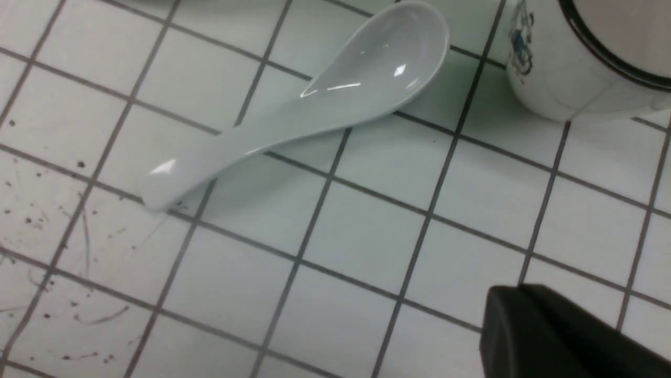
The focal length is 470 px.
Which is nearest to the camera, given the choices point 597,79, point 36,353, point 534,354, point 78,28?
point 534,354

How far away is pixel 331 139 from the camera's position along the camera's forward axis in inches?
8.43

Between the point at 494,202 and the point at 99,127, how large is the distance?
0.177 metres

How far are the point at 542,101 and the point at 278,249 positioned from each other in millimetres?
125

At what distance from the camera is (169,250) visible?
0.661 ft

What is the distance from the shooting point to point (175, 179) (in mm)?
206

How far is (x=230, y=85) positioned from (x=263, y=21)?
3.4 cm

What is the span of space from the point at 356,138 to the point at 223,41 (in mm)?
76

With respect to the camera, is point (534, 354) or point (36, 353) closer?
point (534, 354)

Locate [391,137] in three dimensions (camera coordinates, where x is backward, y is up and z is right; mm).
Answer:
(-216, 27, 21)

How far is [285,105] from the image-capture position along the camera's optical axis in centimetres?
21.4

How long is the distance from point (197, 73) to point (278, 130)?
45 mm

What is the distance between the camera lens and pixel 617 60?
0.145 meters

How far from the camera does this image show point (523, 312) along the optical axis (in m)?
0.096

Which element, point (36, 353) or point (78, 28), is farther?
point (78, 28)

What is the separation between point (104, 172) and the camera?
0.673 feet

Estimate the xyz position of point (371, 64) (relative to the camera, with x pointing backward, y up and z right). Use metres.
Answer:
(-0.217, 0.061, 0.012)

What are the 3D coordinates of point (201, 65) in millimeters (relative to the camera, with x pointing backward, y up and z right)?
(-215, 60, -65)

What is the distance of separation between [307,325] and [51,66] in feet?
0.524

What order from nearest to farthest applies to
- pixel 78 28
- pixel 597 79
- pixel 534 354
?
pixel 534 354 < pixel 597 79 < pixel 78 28

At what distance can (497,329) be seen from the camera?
9.3 cm

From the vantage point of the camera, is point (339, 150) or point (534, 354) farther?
point (339, 150)

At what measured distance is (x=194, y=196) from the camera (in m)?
0.206
